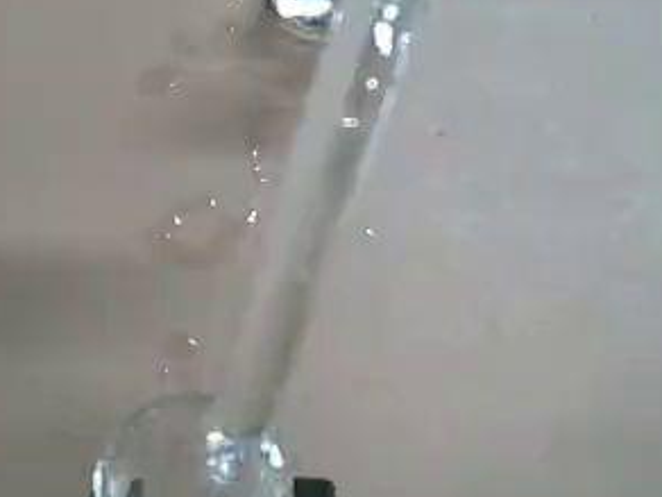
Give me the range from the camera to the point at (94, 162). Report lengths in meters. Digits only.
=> 0.346
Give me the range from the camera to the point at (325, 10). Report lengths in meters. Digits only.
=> 0.378
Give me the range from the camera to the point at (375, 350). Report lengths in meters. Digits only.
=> 0.303
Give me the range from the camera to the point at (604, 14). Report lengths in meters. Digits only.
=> 0.398
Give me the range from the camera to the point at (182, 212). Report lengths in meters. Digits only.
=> 0.333
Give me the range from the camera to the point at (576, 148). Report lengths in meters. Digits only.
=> 0.355
